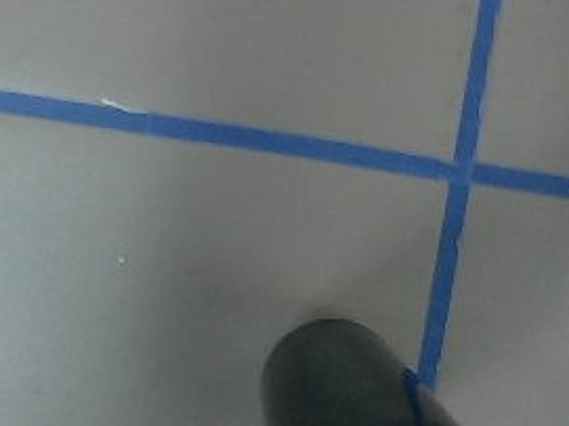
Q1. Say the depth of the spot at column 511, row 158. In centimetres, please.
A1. approximately 44.8 centimetres

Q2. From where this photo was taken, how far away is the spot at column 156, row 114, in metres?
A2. approximately 0.429 metres

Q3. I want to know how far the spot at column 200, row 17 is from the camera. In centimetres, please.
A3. approximately 42.6 centimetres

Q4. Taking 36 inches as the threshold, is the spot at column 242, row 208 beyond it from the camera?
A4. no

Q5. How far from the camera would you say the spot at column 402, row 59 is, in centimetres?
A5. approximately 43.7 centimetres

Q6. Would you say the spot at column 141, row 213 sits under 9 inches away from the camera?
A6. no

